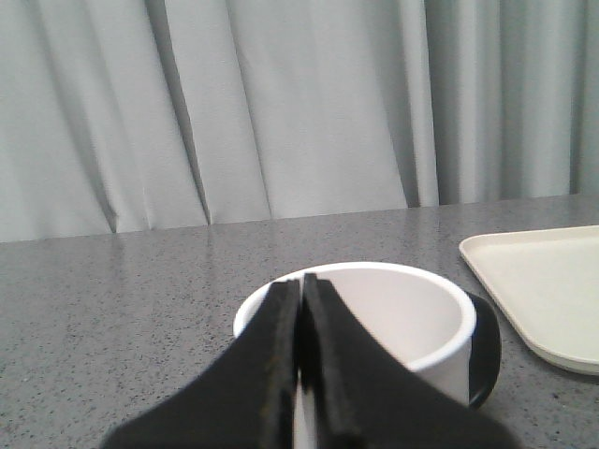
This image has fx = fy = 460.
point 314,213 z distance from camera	0.654m
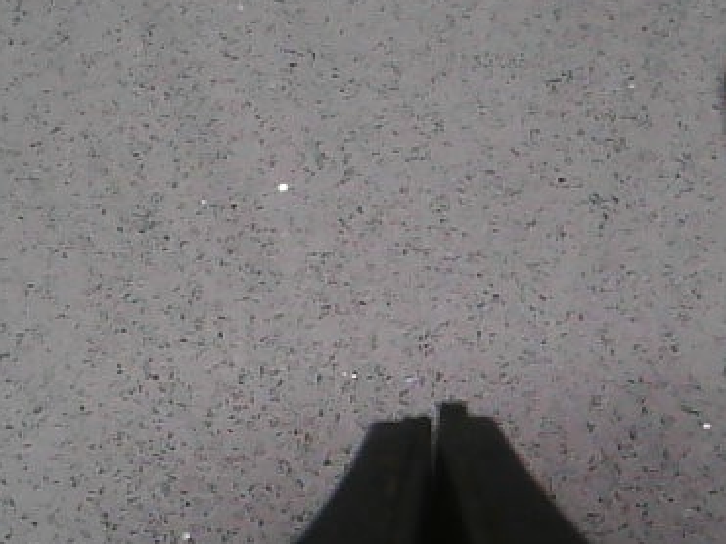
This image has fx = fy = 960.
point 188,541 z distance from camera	0.366m
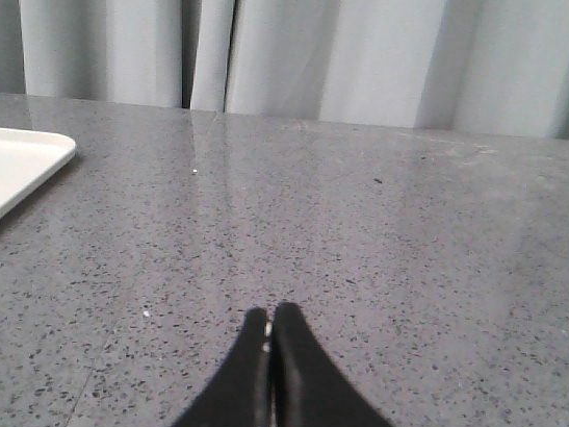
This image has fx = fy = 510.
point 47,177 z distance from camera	0.381m
